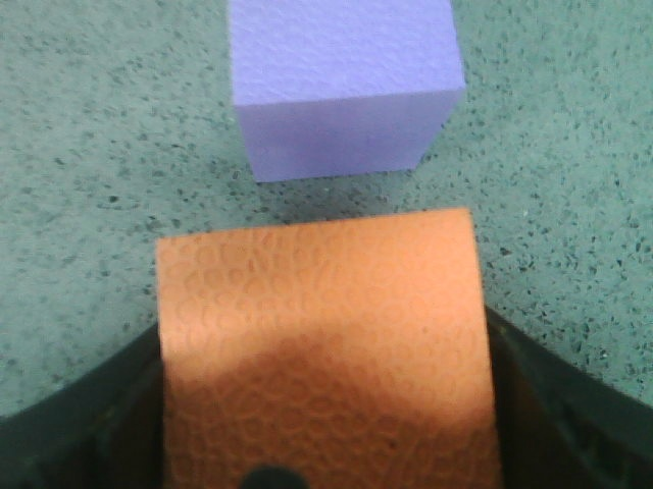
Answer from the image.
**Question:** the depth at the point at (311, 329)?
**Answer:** 9.1 cm

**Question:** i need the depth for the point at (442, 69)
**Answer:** 13.1 cm

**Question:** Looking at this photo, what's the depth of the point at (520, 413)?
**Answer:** 8.5 cm

